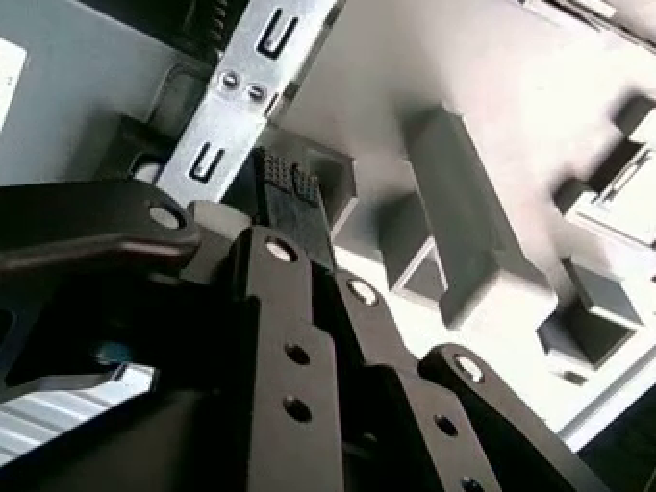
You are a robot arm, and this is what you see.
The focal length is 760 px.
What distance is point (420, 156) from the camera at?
It's roughly 37.2cm from the lens.
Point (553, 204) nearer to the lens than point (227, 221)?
No
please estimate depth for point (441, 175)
Looks like 34.2cm.
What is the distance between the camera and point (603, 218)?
Roughly 40.1cm.
